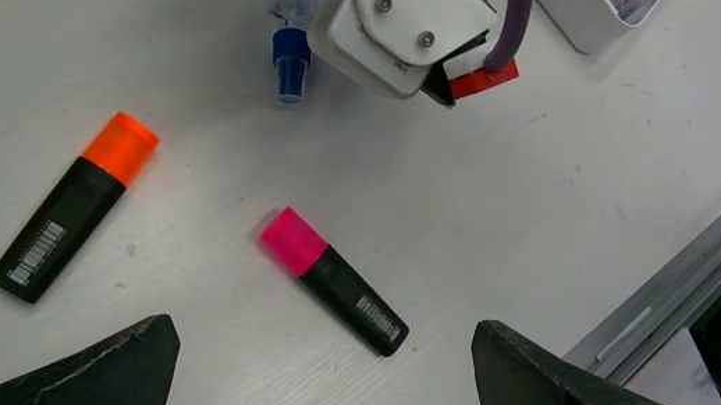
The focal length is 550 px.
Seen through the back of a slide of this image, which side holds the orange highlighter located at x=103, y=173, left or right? right
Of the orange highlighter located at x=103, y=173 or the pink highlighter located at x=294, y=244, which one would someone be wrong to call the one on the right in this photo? the orange highlighter
